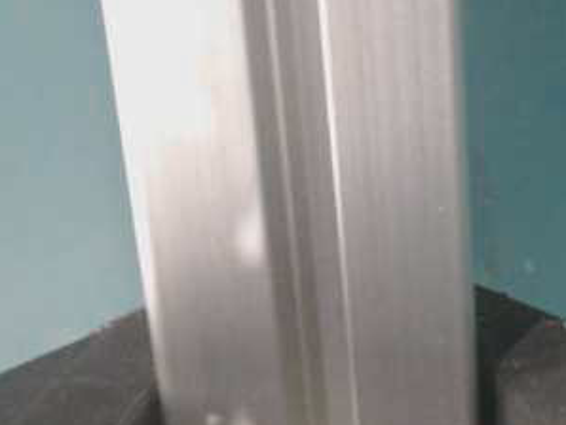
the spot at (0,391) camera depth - 10.8 cm
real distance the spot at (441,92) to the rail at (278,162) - 1.6 cm
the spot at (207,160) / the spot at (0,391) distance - 2.8 cm
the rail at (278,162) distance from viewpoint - 11.4 cm
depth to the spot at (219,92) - 11.2 cm
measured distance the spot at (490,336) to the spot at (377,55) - 3.2 cm
